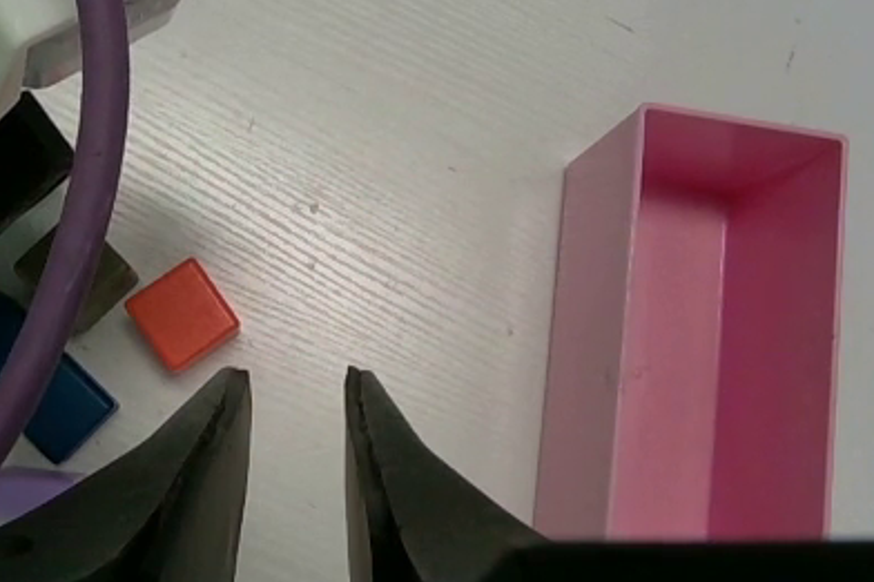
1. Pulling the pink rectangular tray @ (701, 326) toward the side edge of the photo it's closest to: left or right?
Right
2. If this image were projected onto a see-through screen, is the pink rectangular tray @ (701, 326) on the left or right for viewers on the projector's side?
Right
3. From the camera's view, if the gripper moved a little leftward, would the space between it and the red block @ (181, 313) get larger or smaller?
Smaller
